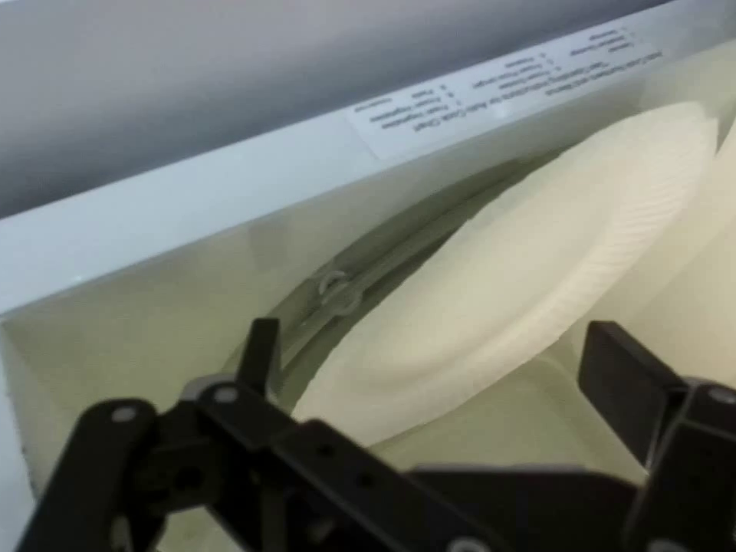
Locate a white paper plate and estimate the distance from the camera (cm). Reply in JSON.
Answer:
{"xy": [503, 284], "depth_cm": 27.9}

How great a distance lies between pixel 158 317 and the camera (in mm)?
166

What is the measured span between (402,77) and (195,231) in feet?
0.35

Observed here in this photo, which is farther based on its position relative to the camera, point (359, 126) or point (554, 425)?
point (554, 425)

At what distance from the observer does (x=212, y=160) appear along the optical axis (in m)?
0.16

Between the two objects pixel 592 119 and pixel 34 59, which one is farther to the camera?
pixel 592 119

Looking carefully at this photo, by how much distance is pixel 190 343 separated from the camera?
0.614ft

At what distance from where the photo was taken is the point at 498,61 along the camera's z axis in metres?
0.20

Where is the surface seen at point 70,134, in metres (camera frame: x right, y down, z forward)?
(-0.084, -0.040, 0.153)

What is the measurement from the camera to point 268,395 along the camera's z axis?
0.416 feet

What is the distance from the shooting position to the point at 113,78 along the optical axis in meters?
0.15

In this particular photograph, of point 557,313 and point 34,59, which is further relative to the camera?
point 557,313

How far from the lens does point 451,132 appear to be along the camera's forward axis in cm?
18.2

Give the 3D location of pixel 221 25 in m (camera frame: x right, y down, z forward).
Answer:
(-0.041, -0.070, 0.155)

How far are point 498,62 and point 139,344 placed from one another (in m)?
0.15

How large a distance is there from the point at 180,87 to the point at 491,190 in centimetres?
11.1

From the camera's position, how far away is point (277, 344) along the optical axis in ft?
0.47

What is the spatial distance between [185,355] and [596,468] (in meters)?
0.38
